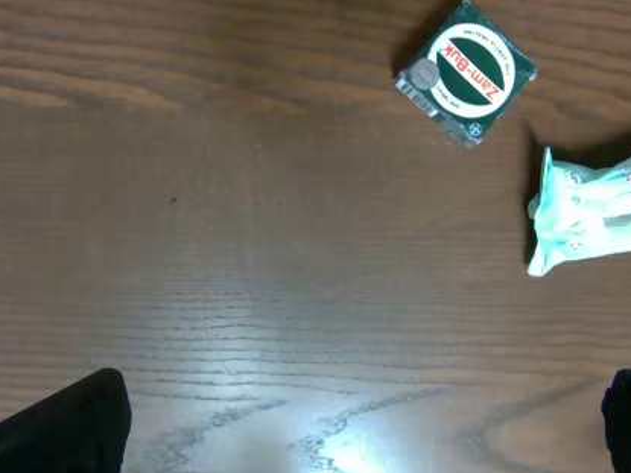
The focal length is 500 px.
Prompt: Along the approach direction, how far is the dark green Zam-Buk packet at (469,72) past the fingertips, in mm? No need to be exact. Answer in JSON.
Response: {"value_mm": 237}

Prompt: The dark green Zam-Buk packet at (469,72) right of the gripper? Answer in JSON.
Response: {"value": true}

Prompt: In the wrist-mounted camera's picture, how far above or below the tool's aim does the dark green Zam-Buk packet at (469,72) appear, in mm? No need to be exact. Answer in JSON. Positive means down.
Response: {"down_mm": -24}

